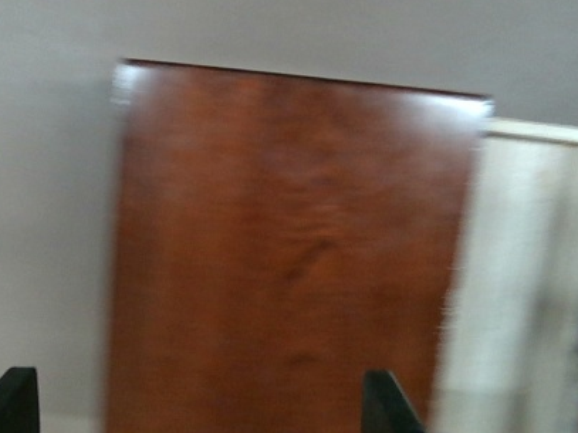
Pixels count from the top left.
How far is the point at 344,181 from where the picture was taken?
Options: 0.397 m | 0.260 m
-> 0.397 m
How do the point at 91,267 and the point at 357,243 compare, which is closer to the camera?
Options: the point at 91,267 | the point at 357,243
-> the point at 357,243
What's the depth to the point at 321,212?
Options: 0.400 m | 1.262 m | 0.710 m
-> 0.400 m
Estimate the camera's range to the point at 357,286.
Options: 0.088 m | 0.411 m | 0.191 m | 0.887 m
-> 0.411 m
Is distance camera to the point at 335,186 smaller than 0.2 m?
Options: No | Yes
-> No
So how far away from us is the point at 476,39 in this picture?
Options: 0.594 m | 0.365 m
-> 0.594 m
